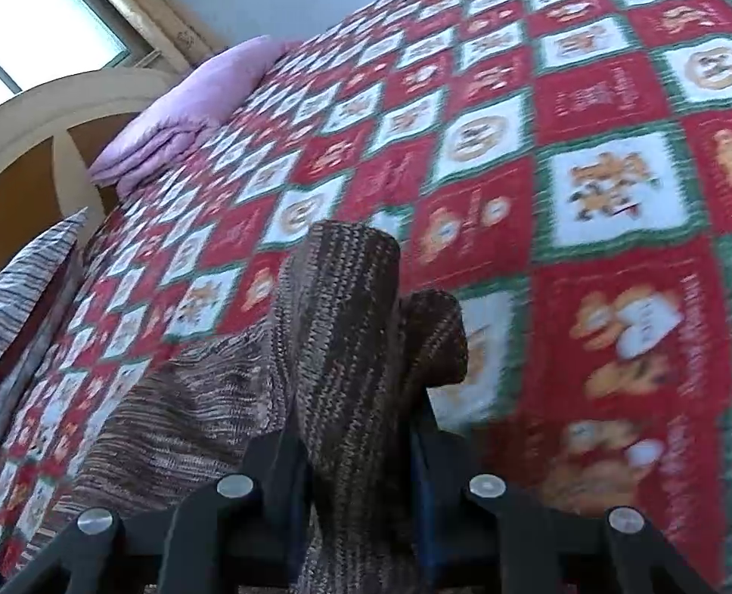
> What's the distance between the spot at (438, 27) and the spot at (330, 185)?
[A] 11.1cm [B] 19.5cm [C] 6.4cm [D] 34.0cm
D
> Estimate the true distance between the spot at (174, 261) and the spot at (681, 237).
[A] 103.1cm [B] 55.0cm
B
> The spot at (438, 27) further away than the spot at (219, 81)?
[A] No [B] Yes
A
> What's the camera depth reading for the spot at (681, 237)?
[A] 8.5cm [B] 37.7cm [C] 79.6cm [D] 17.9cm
D
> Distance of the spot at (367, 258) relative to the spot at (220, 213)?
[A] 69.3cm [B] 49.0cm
B
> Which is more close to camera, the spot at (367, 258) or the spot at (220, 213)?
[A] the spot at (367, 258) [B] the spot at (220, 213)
A
